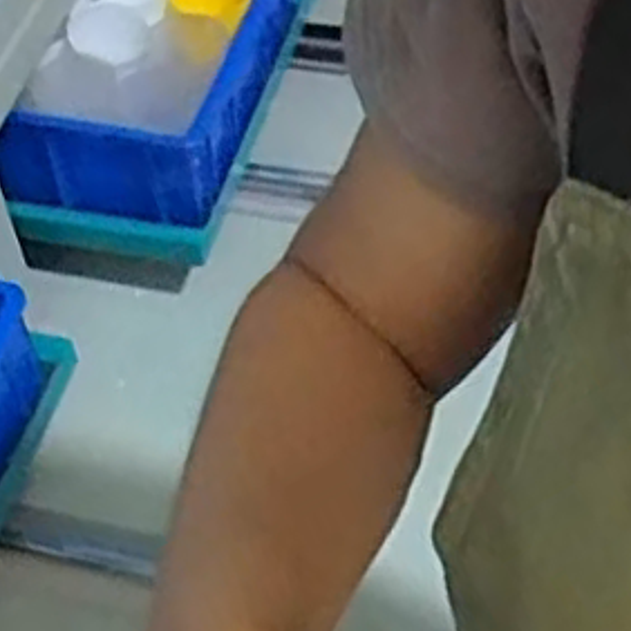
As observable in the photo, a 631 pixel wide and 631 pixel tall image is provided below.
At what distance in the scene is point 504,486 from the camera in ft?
1.03

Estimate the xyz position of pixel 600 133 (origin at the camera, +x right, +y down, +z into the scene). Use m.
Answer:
(0.058, -0.037, 0.261)

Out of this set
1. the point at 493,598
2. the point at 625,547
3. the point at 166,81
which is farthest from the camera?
the point at 166,81

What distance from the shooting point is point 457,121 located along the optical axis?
31.4cm

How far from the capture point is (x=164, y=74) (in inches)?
35.83

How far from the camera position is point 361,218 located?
39.2 cm

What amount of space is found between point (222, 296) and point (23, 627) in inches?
12.28

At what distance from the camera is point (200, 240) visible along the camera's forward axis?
918 millimetres

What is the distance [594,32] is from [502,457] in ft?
0.35

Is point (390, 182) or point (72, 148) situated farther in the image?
point (72, 148)

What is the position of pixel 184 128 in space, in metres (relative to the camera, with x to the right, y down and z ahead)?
(-0.093, -0.132, 0.886)

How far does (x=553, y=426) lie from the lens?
284mm

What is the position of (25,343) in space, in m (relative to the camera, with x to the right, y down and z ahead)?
(-0.190, 0.018, 0.813)

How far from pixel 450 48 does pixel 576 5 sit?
47 mm

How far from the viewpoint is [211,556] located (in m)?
0.31

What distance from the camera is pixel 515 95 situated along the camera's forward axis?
11.86 inches

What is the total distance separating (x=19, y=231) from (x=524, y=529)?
70.0 centimetres

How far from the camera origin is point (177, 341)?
96.8 centimetres

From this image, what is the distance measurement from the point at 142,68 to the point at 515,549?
668 millimetres

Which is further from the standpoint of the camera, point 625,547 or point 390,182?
point 390,182

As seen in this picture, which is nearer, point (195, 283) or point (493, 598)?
point (493, 598)

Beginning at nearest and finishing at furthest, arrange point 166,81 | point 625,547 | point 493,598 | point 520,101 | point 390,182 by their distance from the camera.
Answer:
point 625,547 → point 520,101 → point 493,598 → point 390,182 → point 166,81

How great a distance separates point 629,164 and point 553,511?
3.27 inches
